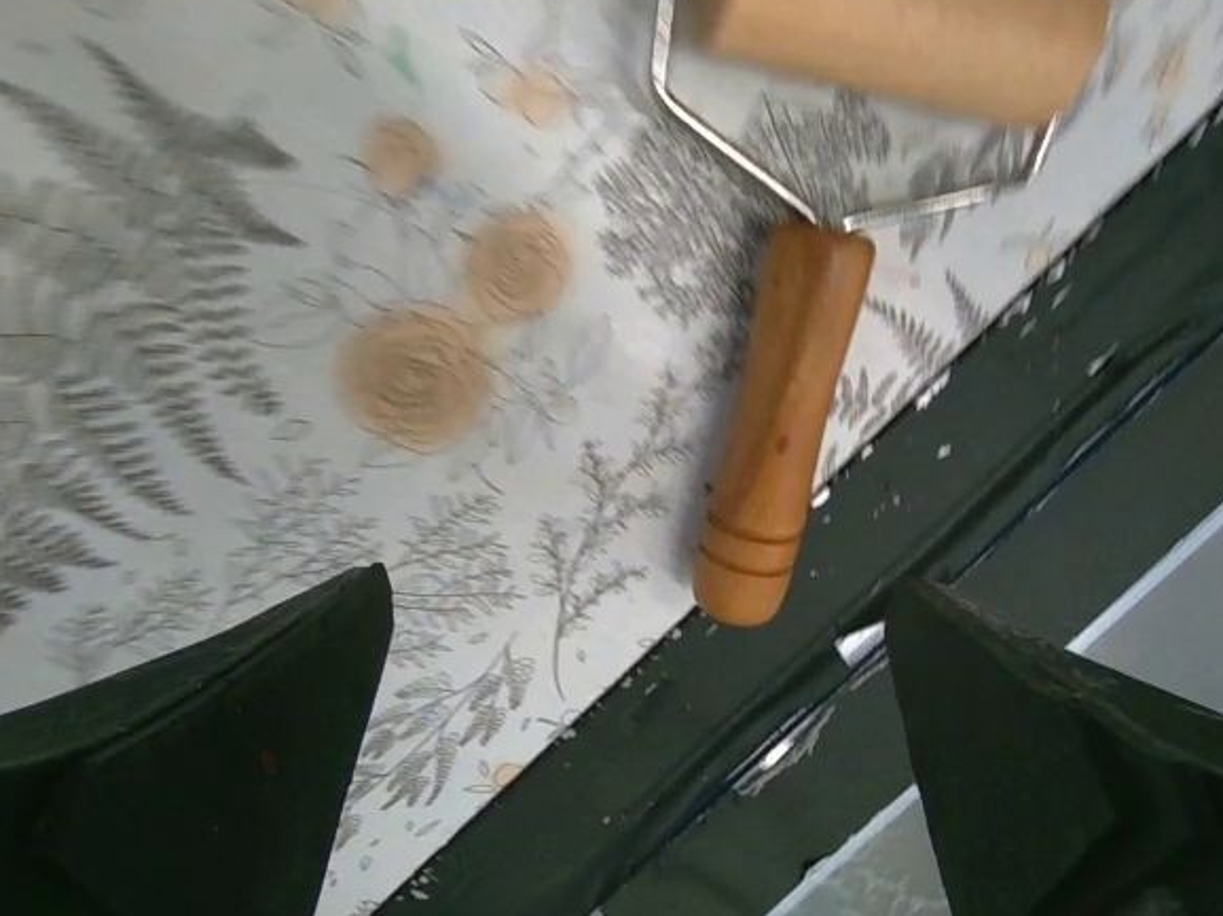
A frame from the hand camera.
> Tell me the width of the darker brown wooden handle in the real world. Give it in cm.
2.4
